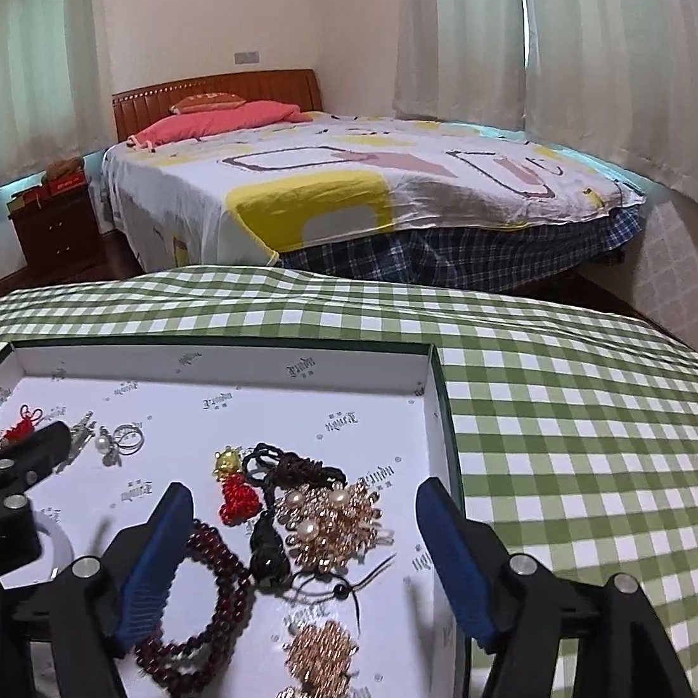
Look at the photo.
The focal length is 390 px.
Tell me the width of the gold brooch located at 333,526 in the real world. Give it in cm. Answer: approx. 4cm
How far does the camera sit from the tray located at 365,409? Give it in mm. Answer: approx. 221mm
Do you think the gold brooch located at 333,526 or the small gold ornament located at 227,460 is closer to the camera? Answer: the gold brooch
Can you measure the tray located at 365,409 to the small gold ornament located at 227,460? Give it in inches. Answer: approx. 3in
